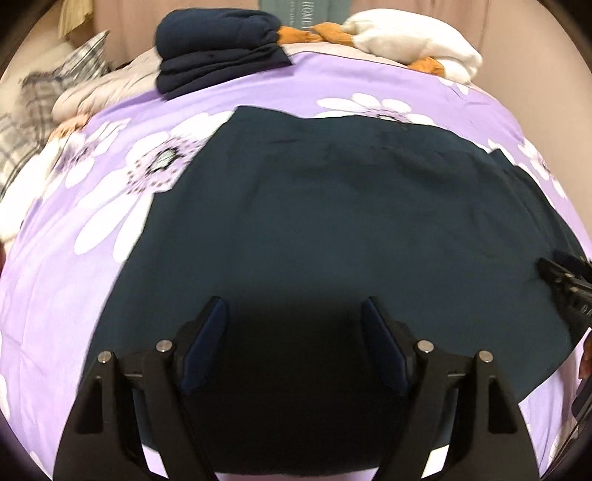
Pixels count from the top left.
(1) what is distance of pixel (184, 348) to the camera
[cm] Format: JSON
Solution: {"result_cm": 6.5}
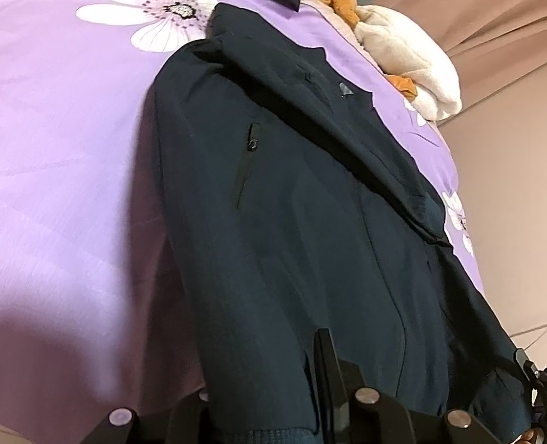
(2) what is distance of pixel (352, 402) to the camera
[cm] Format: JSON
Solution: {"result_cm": 6.9}
